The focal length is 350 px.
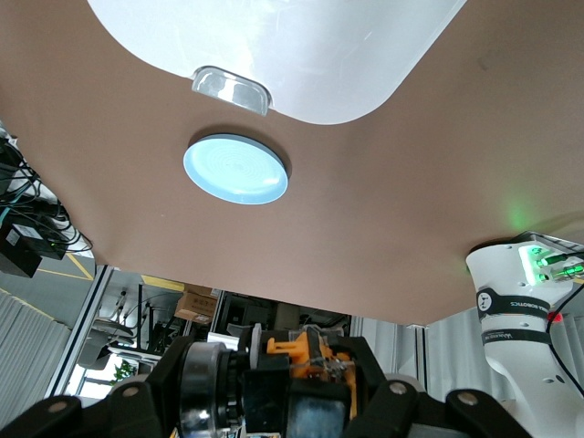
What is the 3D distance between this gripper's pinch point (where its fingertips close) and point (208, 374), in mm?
42

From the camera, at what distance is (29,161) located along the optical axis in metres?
0.72

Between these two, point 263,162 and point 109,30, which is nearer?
point 109,30

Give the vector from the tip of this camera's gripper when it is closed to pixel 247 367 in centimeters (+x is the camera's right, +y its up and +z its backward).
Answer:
(-0.6, 0.5, 3.4)

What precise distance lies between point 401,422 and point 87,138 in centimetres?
69.6

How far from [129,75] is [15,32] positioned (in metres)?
0.14

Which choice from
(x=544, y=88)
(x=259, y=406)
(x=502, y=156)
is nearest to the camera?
(x=259, y=406)

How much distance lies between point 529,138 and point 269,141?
14.94 inches

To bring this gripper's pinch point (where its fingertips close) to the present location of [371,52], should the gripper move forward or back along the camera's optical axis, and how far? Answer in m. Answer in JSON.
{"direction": "forward", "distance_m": 0.090}

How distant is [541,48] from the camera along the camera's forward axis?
38.3 centimetres

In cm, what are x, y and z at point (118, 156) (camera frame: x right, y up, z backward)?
(-33.3, 12.1, -66.4)

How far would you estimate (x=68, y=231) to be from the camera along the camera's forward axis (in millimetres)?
979

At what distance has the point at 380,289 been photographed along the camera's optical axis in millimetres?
1073

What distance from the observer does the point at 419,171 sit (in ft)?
1.92

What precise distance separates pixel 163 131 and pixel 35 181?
40.7 centimetres

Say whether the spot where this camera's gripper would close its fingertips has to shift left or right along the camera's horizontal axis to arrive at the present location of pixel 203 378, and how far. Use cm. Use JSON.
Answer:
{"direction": "left", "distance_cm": 2.2}

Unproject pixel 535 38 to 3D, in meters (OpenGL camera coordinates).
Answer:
(0.258, 0.195, -0.374)

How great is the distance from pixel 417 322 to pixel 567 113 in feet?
3.32

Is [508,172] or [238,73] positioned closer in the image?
[238,73]

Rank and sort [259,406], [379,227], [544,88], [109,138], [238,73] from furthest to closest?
[379,227], [109,138], [544,88], [238,73], [259,406]

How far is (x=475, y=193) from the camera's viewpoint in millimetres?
615

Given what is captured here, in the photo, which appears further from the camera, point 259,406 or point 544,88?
point 544,88

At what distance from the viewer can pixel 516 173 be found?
558mm

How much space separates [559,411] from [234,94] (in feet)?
2.27

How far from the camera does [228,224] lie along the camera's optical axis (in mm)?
841

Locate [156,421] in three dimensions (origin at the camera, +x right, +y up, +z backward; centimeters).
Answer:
(-3.6, -5.2, -9.1)

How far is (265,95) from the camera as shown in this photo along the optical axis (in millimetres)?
299
